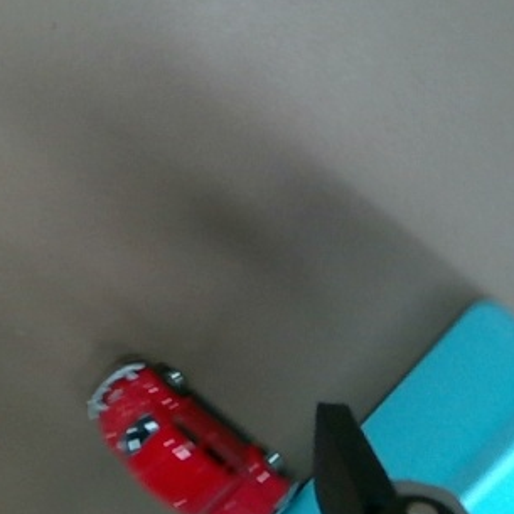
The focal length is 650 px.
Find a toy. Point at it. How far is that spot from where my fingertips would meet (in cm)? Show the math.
Where the fingertips would meet: pixel (129, 418), depth ≈ 16.4 cm
Toy: pixel (189, 455), depth ≈ 31.1 cm
Ahead = object depth − fingertip depth = 31.1 − 16.4 = 14.7 cm
Right of the fingertips ≈ 1.9 cm
Down from the fingertips ≈ 7.1 cm
Distance = √(ahead² + right² + down²) = √(14.7² + 1.9² + 7.1²) = 16.4 cm
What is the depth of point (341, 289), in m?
0.327
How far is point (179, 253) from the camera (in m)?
0.328
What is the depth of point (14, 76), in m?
0.315
